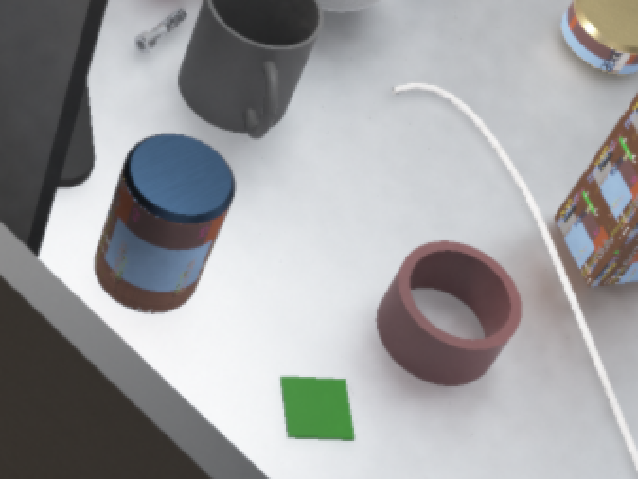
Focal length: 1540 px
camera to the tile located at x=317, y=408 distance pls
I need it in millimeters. 1038 mm.
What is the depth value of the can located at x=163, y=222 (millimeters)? 967 mm.
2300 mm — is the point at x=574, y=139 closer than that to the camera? Yep.
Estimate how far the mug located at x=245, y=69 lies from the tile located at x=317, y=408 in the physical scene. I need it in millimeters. 257 mm.
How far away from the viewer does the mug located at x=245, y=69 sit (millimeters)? 1120 mm.
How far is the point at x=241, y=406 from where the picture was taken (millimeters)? 1025 mm.
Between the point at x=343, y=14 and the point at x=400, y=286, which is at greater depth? The point at x=343, y=14.
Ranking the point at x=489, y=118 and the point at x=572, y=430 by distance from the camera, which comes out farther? The point at x=489, y=118.
